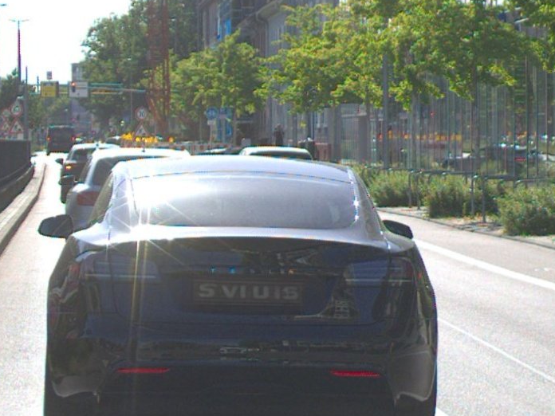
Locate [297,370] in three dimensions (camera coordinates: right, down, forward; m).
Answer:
(0.09, 0.75, 12.60)

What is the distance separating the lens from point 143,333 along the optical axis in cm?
1259

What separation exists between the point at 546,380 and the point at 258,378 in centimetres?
648

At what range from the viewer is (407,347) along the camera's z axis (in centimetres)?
1266

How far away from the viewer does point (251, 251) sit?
12.4 meters

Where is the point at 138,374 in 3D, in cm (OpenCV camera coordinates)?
(-63, 75, 1244)

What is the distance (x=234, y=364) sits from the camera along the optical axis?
41.3ft

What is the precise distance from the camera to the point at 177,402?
12.6 meters

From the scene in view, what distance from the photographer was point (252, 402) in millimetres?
12570

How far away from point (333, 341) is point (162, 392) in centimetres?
83

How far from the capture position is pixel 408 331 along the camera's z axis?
1273cm

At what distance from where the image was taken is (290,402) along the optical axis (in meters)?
12.6

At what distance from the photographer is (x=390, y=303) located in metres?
12.7

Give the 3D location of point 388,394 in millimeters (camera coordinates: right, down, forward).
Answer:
(518, 860, 12672)
